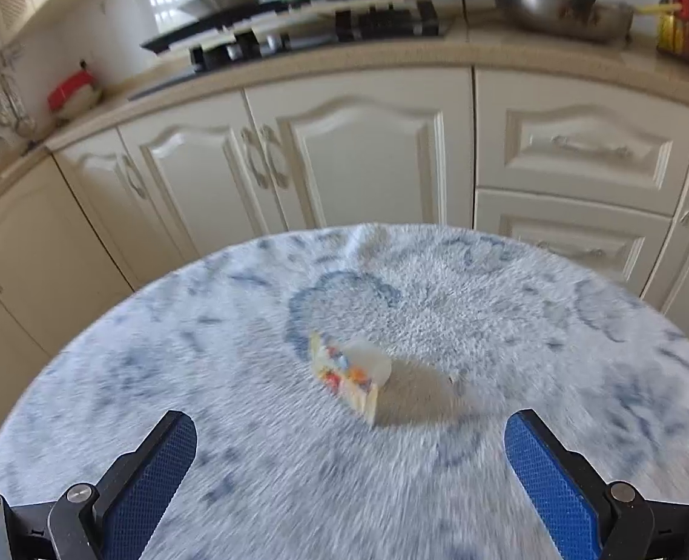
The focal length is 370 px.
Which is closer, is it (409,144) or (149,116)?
(409,144)

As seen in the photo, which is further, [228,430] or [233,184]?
[233,184]

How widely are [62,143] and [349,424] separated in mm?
1170

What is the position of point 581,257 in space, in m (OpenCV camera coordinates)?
(0.460, -0.051, 0.624)

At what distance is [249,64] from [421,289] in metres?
0.577

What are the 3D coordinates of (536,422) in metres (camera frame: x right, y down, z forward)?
(0.056, 0.041, 0.093)

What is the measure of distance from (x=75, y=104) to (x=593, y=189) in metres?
1.799

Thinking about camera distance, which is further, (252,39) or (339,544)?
(252,39)

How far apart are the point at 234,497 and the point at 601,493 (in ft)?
0.505

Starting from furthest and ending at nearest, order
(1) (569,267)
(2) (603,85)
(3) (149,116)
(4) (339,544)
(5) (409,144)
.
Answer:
(3) (149,116)
(5) (409,144)
(2) (603,85)
(1) (569,267)
(4) (339,544)

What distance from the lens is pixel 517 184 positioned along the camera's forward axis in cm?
57.7

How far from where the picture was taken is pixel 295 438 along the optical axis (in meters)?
0.169

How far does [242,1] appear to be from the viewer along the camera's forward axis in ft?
2.250

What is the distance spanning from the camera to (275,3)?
705 millimetres

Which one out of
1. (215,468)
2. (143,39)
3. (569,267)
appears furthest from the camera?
(143,39)

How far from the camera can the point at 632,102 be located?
394 mm

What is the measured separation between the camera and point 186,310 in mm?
253

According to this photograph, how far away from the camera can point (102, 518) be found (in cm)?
5.5

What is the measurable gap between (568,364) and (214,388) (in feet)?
0.641

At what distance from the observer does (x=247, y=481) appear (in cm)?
15.6

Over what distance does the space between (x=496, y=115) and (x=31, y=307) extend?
1.319m

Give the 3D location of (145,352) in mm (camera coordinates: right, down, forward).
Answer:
(-139, 49, 231)

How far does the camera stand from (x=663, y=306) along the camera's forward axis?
610 mm
